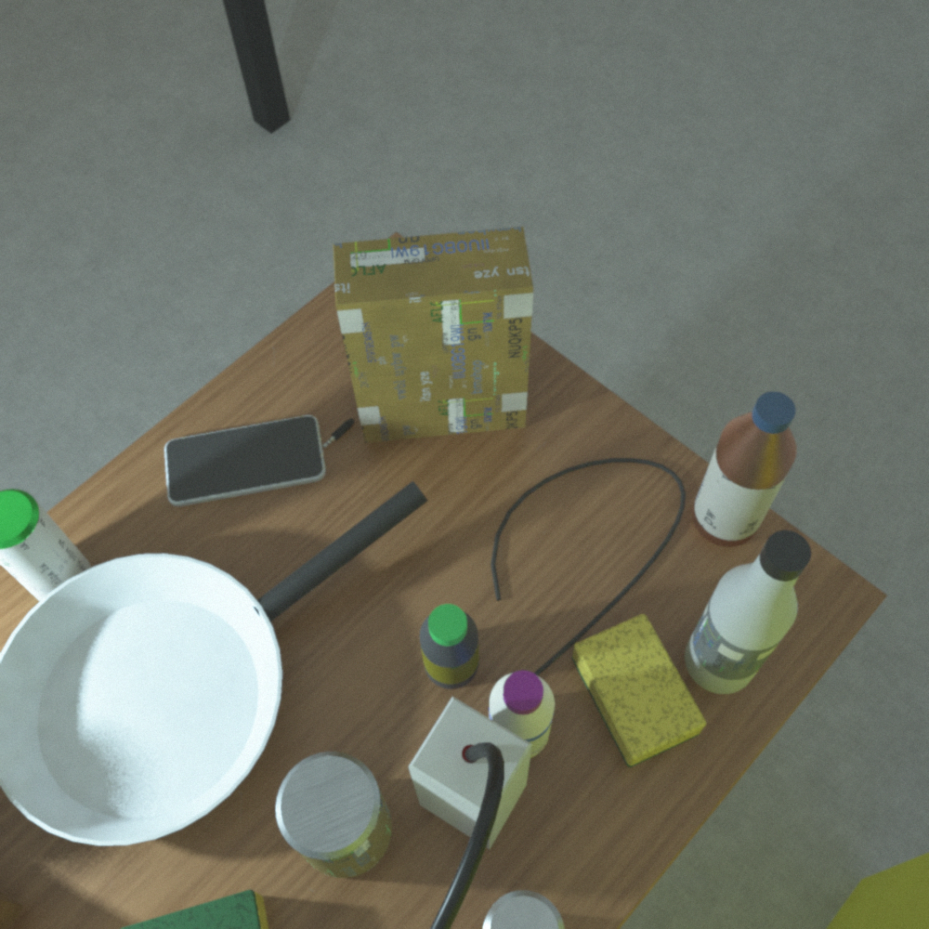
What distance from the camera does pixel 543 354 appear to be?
104.4 cm

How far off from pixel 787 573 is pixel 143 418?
4.666 feet

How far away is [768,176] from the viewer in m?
2.102

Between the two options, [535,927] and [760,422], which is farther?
[760,422]

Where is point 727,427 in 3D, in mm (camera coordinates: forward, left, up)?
(839, -213, 30)

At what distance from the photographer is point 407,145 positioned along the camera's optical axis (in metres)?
2.164

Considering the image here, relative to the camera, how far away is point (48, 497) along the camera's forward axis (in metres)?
1.786

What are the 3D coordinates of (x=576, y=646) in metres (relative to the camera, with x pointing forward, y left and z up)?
(0.863, -0.093, -0.151)

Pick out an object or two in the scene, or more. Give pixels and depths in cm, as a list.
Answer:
- box [437, 332]: 85.3 cm
- can [35, 545]: 83.0 cm

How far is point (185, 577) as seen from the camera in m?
0.906

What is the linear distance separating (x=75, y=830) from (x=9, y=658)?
15.7 cm

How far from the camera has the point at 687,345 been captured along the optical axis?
6.264 feet

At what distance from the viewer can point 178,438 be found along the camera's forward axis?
0.996 metres

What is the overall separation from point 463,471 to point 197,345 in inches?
43.12

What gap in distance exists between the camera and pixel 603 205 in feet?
6.804

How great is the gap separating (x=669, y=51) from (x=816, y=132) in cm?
37.6

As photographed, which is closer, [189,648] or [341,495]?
[189,648]

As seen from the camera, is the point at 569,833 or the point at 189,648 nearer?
the point at 569,833
